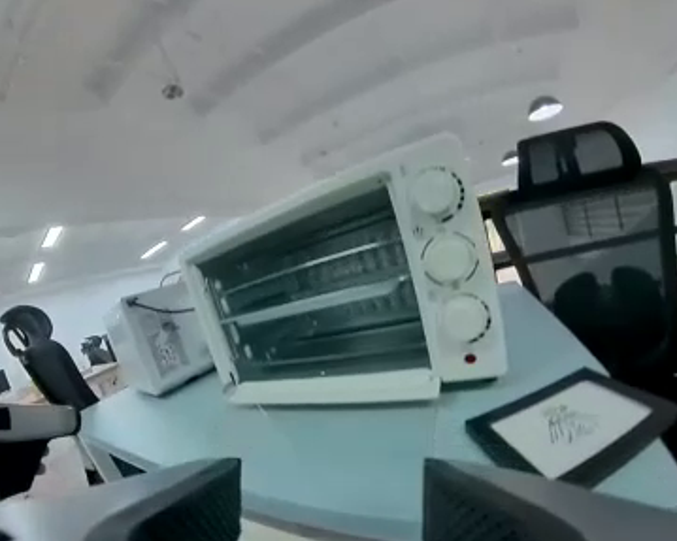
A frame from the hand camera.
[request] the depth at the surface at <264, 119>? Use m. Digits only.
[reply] 4.087
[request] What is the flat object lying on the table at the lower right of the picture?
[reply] It is a black picture frame holding a mostly white picture.
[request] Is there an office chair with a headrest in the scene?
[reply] Yes, there is an office chair with a headrest in the scene.
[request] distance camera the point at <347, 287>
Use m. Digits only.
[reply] 0.342
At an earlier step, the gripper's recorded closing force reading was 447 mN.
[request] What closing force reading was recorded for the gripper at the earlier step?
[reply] 447 mN.
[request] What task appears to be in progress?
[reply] Operating or interacting with a countertop appliance.
